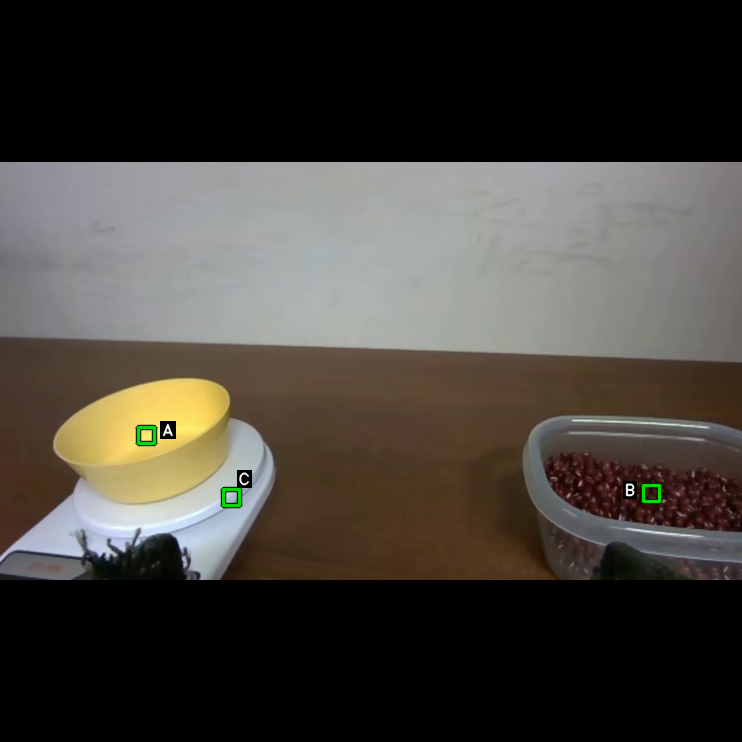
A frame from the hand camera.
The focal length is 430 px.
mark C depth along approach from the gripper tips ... 7.3 inches.
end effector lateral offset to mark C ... 4.7 inches left.
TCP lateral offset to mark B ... 6.8 inches right.
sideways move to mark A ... 8.4 inches left.
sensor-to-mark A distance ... 14.5 inches.
